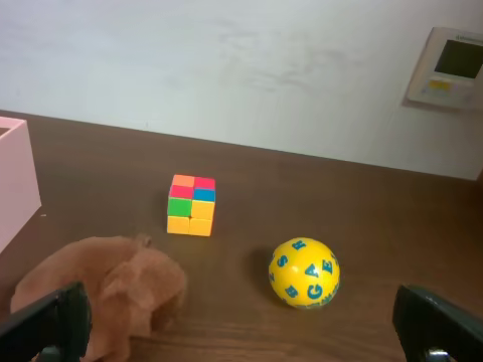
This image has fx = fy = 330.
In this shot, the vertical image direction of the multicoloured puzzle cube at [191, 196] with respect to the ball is up.
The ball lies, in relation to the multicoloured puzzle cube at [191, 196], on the right side of it in the image.
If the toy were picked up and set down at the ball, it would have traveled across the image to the right.
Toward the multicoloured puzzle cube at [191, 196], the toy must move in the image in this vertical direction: up.
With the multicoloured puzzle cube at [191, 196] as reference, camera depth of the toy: closer.
